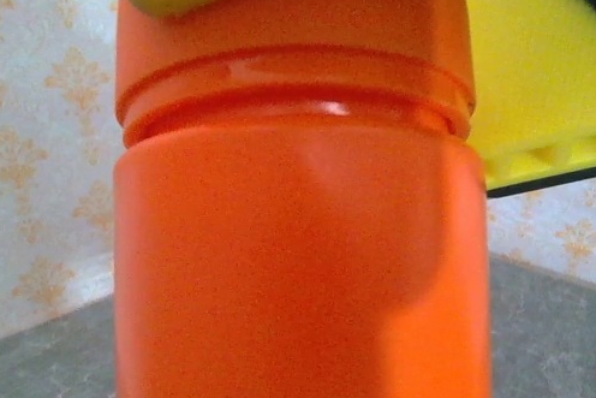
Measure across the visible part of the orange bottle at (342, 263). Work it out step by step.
Actual span ≈ 4.6 cm
Edge pixels: (116, 268), (486, 261)
Apparent span = sqrt((486 - 116)^2 + (268 - 261)^2) = 370 px
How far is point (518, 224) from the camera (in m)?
0.643
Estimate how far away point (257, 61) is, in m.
0.051
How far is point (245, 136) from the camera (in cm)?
4.9
